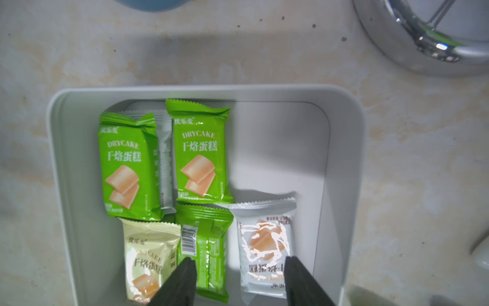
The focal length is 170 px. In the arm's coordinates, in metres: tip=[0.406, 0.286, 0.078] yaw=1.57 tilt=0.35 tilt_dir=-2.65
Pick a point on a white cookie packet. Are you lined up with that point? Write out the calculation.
White cookie packet: pixel (263, 219)
Spot straight below the gripper: (252, 215)
Error right in the image ≈ 0.009 m
Error up in the image ≈ -0.003 m
Image right, in the arm's axes = (cos(yaw), sin(yaw)) = (cos(1.57), sin(1.57)) = (0.001, 1.000)
Image up, in the arm's axes = (-sin(yaw), cos(yaw)) = (-1.000, 0.001)
Move = error right · image right + error up · image up = 0.009 · (0.001, 1.000) + (-0.003) · (-1.000, 0.001) = (0.003, 0.009) m
Target = tip + move = (0.406, 0.286) + (0.003, 0.009) = (0.409, 0.295) m
Distance to move = √(0.003² + 0.009²) = 0.009 m
Lined up (within 0.02 m)? 0.009 < 0.02, so yes
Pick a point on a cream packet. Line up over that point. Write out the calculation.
Cream packet: pixel (151, 239)
Spot straight below the gripper: (252, 215)
Error right in the image ≈ -0.082 m
Error up in the image ≈ -0.019 m
Image right, in the arm's axes = (cos(yaw), sin(yaw)) = (cos(1.57), sin(1.57)) = (0.001, 1.000)
Image up, in the arm's axes = (-sin(yaw), cos(yaw)) = (-1.000, 0.001)
Move = error right · image right + error up · image up = -0.082 · (0.001, 1.000) + (-0.019) · (-1.000, 0.001) = (0.019, -0.082) m
Target = tip + move = (0.406, 0.286) + (0.019, -0.082) = (0.425, 0.204) m
Distance to move = √(0.019² + (-0.082)²) = 0.084 m
Lined up already (within 0.02 m)? 0.084 ≥ 0.02, so no
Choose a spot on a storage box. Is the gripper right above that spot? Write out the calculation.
Storage box: pixel (296, 130)
Spot straight below the gripper: (252, 215)
Error right in the image ≈ 0.033 m
Error up in the image ≈ 0.065 m
Image right, in the arm's axes = (cos(yaw), sin(yaw)) = (cos(1.57), sin(1.57)) = (0.001, 1.000)
Image up, in the arm's axes = (-sin(yaw), cos(yaw)) = (-1.000, 0.001)
Move = error right · image right + error up · image up = 0.033 · (0.001, 1.000) + 0.065 · (-1.000, 0.001) = (-0.065, 0.033) m
Target = tip + move = (0.406, 0.286) + (-0.065, 0.033) = (0.341, 0.319) m
Distance to move = √((-0.065)² + 0.033²) = 0.073 m
Lined up (within 0.02 m)? 0.073 ≥ 0.02, so no
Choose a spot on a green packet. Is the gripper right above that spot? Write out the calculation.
Green packet: pixel (199, 121)
Spot straight below the gripper: (252, 215)
Error right in the image ≈ -0.040 m
Error up in the image ≈ 0.070 m
Image right, in the arm's axes = (cos(yaw), sin(yaw)) = (cos(1.57), sin(1.57)) = (0.001, 1.000)
Image up, in the arm's axes = (-sin(yaw), cos(yaw)) = (-1.000, 0.001)
Move = error right · image right + error up · image up = -0.040 · (0.001, 1.000) + 0.070 · (-1.000, 0.001) = (-0.070, -0.040) m
Target = tip + move = (0.406, 0.286) + (-0.070, -0.040) = (0.336, 0.246) m
Distance to move = √((-0.070)² + (-0.040)²) = 0.081 m
Lined up (within 0.02 m)? 0.081 ≥ 0.02, so no
